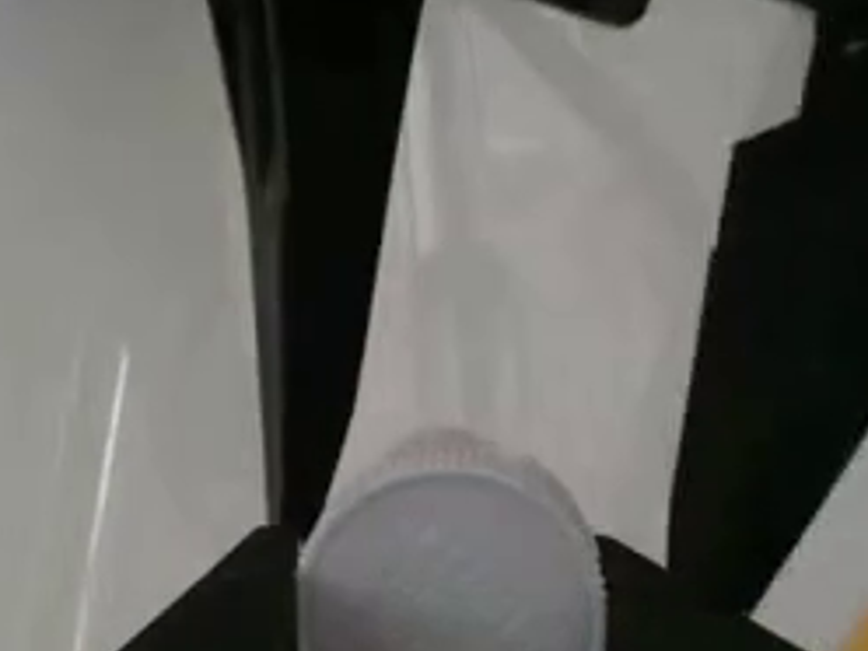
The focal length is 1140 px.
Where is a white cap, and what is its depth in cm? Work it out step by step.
Pixel: (446, 582)
Endpoints: (299, 605), (603, 605)
Size in pixels = 603 - 299 = 304 px
True size ≈ 2.4 cm
Depth = focal length × true size / size in pixels = 1140 × 2.4 / 304 = 9.0 cm
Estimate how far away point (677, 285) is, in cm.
36.2
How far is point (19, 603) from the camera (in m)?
0.278
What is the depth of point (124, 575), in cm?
28.4
